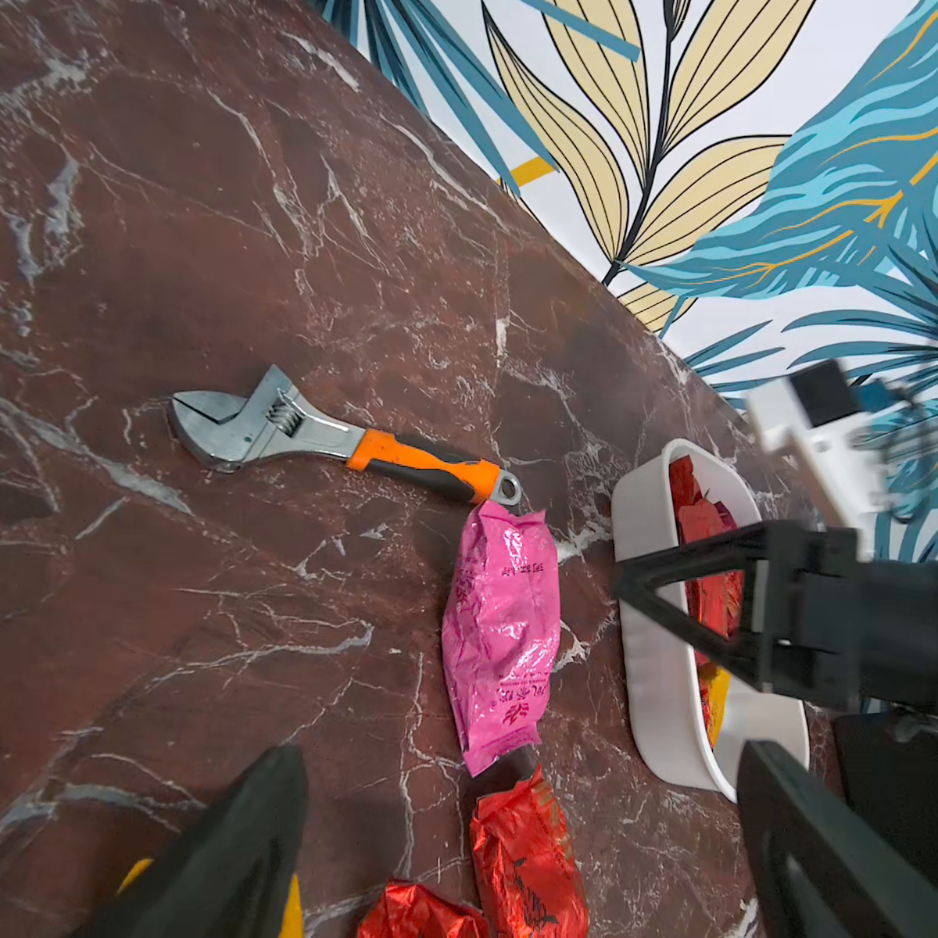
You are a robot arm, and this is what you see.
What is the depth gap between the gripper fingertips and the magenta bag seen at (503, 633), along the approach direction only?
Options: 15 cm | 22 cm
15 cm
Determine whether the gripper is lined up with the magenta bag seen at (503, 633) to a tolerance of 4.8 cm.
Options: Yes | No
No
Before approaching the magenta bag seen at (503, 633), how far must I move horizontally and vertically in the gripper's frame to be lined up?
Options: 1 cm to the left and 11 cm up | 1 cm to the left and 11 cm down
1 cm to the left and 11 cm down
